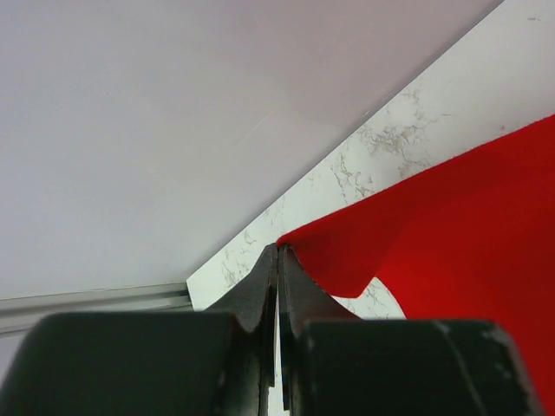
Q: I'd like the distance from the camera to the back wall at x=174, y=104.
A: About 202mm
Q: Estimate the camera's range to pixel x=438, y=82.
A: About 244mm
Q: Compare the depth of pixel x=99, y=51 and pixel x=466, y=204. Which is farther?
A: Pixel x=466, y=204
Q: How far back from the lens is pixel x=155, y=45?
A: About 166mm
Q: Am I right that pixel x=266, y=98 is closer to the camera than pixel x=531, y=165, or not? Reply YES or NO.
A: NO
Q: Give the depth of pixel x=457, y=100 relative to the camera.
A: About 234mm
